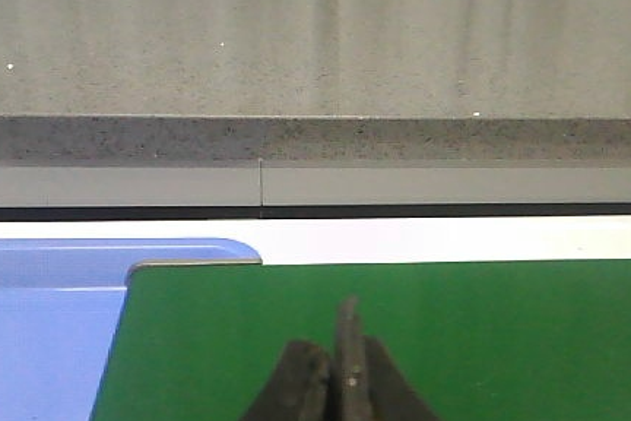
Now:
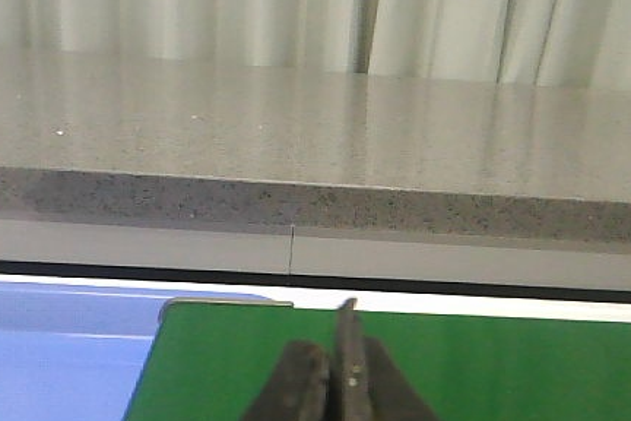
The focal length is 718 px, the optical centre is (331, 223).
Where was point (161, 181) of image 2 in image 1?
[120, 122]
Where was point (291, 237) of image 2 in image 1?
[259, 169]
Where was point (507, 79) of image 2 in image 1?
out of view
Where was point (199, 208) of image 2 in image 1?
[162, 147]
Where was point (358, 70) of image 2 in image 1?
out of view
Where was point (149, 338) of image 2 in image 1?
[122, 289]
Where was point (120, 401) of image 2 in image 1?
[96, 361]
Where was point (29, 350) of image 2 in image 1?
[1, 309]
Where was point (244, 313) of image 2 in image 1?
[212, 274]
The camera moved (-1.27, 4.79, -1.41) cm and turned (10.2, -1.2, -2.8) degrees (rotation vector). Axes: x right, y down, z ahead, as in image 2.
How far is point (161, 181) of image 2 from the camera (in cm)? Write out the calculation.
In image 1: (120, 122)
Lens distortion: small
Without the rotation = (120, 122) rotated by (-10.2, 1.2, 2.8) degrees = (140, 241)
Disparity in y = 241 - 181 = 60 px
Pixels from centre = 241 - 223 = 18 px
Depth = (focal length · move down - pixels from centre · move ahead) / disparity = (718 · 4.79 - 18 · (-1.41)) / 60 = (3439.22 - (-25.38)) / 60 = 3464.6 / 60 = 57.7 cm
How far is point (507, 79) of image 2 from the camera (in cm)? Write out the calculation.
In image 1: out of view, so can't triangulate
Depth by eye ≈ 116.9 cm
